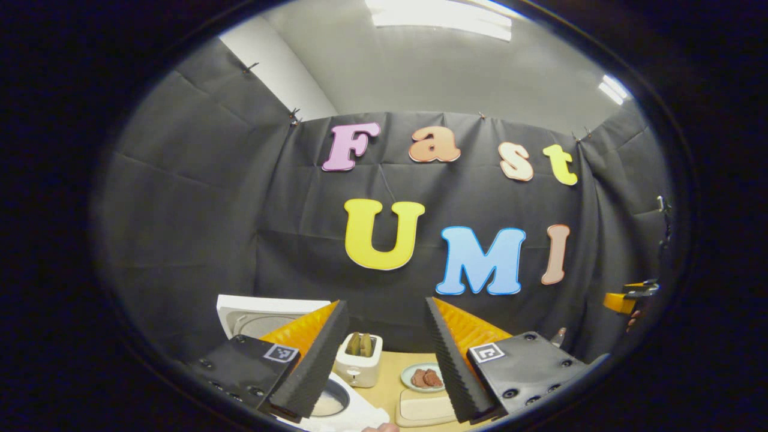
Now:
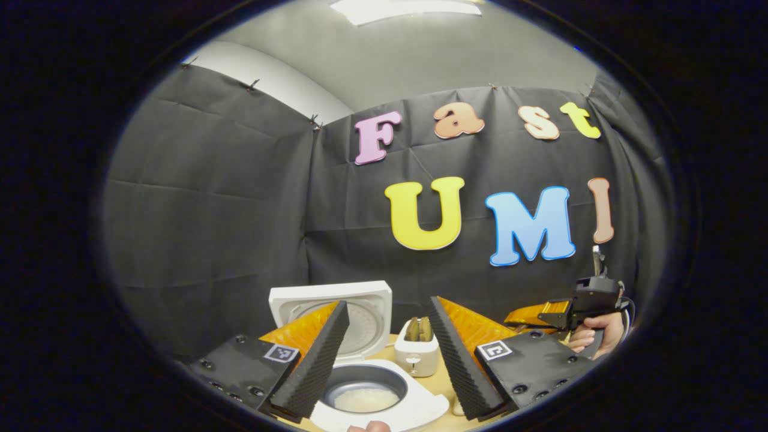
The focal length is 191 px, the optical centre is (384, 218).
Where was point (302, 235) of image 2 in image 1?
[254, 232]
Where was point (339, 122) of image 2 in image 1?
[318, 121]
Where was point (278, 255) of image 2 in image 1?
[228, 250]
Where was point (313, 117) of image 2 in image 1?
[294, 111]
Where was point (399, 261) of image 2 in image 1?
[347, 275]
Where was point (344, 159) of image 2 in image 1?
[311, 162]
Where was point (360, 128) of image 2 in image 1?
[336, 133]
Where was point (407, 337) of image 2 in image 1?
[348, 351]
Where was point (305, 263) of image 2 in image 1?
[253, 260]
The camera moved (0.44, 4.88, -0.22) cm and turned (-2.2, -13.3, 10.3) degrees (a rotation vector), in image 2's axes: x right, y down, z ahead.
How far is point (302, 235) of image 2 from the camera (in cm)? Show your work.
Same point in image 1: (254, 232)
Lens distortion: too large to triangulate
Estimated depth: about 101.9 cm
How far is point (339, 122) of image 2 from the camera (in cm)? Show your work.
Same point in image 1: (318, 121)
Lens distortion: too large to triangulate
Estimated depth: about 112.8 cm
